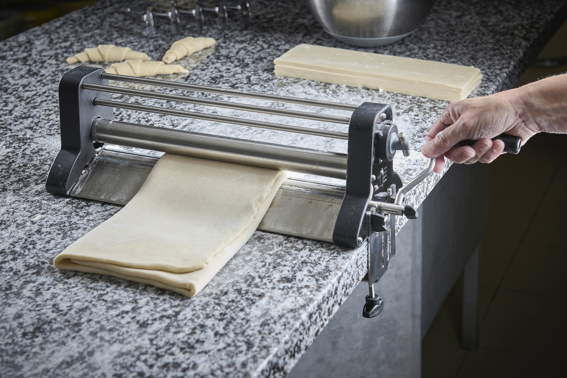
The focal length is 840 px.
The depth of the raw croissant at (144, 68) is 149.3 centimeters.
Seen from the camera, the point at (91, 274) lies at a depth of 95.9 centimeters.
From where the picture was taken, the rolled croissant dough at (178, 225) is about 100.2 centimeters away.
Of the metal base plate at (280, 215) and the point at (413, 1), the shallower in depth is the metal base plate at (280, 215).
In this image, the depth of the black handle grip at (503, 137) is roughly 114.4 centimeters.
